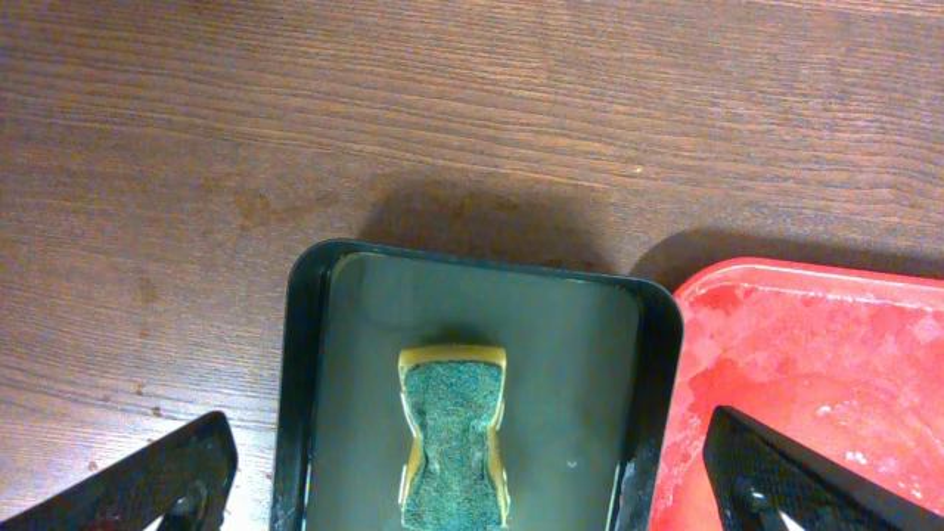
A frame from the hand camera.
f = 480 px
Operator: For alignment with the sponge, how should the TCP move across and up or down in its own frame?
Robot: 10 millimetres to the left, 139 millimetres down
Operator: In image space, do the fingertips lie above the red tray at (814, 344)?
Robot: No
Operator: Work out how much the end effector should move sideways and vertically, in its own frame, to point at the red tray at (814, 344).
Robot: 190 millimetres to the right, 82 millimetres down
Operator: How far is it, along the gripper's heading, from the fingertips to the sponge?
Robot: 98 millimetres
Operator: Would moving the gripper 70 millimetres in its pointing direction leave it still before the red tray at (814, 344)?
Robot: Yes
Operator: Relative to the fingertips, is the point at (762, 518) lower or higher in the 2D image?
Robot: Lower
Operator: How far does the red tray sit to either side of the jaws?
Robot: 190 millimetres to the right
